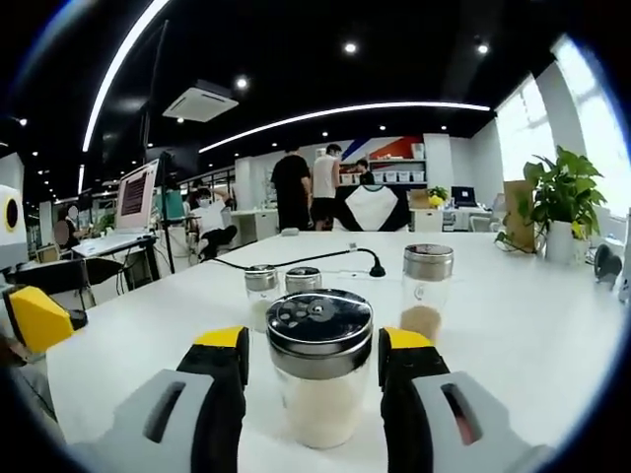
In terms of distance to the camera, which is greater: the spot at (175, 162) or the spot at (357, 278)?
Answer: The spot at (175, 162)
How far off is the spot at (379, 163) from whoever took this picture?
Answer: 15.0 feet
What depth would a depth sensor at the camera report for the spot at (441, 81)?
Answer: 6.9 feet
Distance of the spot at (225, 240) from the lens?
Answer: 7.3 feet
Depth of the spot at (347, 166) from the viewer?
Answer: 16.3 feet
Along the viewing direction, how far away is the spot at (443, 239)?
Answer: 2.4 feet
